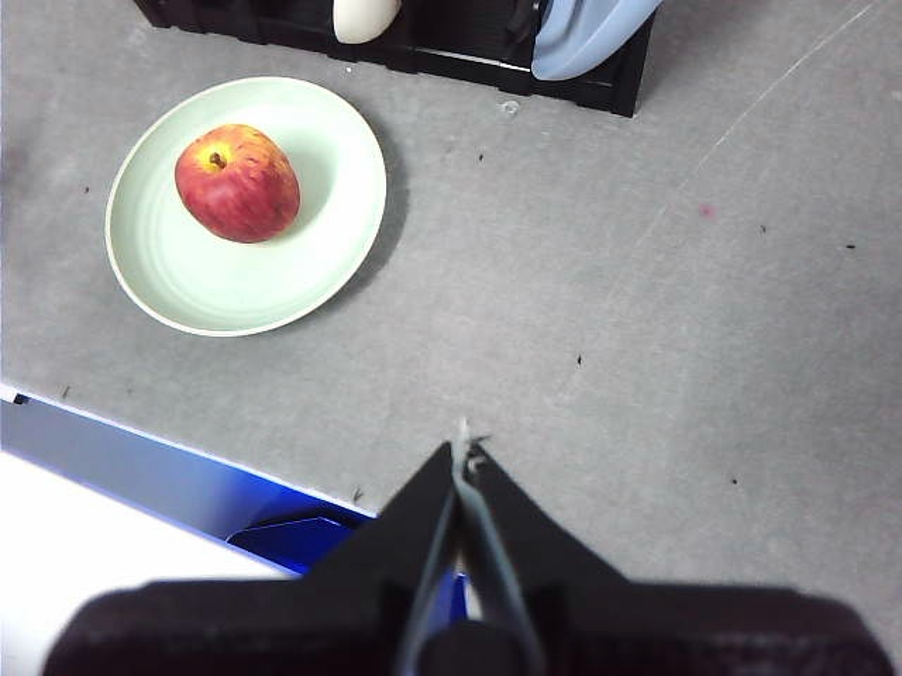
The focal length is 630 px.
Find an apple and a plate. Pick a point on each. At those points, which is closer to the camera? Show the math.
Apple: pixel (236, 182), depth ≈ 38.8 cm
Plate: pixel (207, 285), depth ≈ 44.6 cm
Depths: 38.8 < 44.6
Answer: apple
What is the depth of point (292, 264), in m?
0.446
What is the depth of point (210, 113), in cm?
47.4
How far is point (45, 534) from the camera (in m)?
0.413
